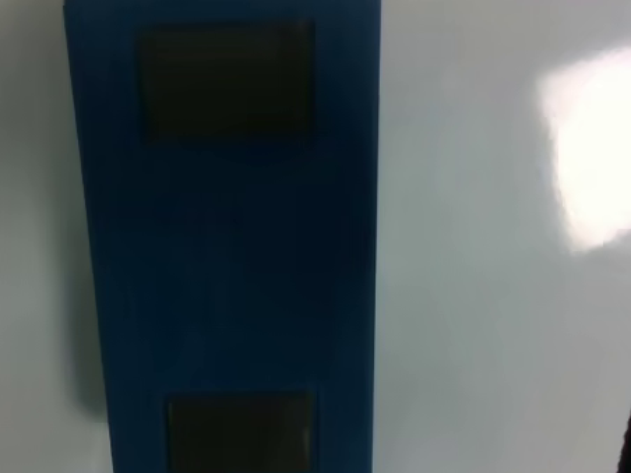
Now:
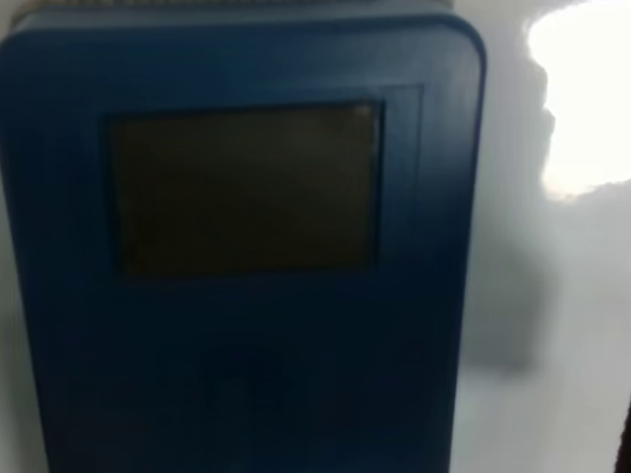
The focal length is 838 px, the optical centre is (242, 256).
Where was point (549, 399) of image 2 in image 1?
[467, 280]
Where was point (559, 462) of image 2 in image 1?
[478, 333]
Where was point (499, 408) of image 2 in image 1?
[430, 287]
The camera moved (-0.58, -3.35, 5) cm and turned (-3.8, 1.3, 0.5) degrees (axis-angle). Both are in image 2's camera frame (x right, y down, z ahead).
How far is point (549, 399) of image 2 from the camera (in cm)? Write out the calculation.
Match in image 1: (467, 280)
Lens distortion: small
Without the rotation = (467, 280) rotated by (3.8, -1.3, -0.5) degrees = (447, 223)
Disparity in y = 223 - 399 = -176 px
Pixels from centre = 223 - 256 = -33 px
Depth = (focal length * move down - pixels from centre * move ahead) / disparity = (838 * (-3.35) - (-33) * 5) / (-176) = (-2807.3 - (-165)) / (-176) = -2642.3 / (-176) = 15.0 cm
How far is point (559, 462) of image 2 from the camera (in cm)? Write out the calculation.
Match in image 1: (478, 333)
Lens distortion: small
Without the rotation = (478, 333) rotated by (3.8, -1.3, -0.5) degrees = (457, 275)
Disparity in y = 275 - 462 = -187 px
Pixels from centre = 275 - 256 = 19 px
Depth = (focal length * move down - pixels from centre * move ahead) / disparity = (838 * (-3.35) - 19 * 5) / (-187) = (-2807.3 - 95) / (-187) = -2902.3 / (-187) = 15.5 cm
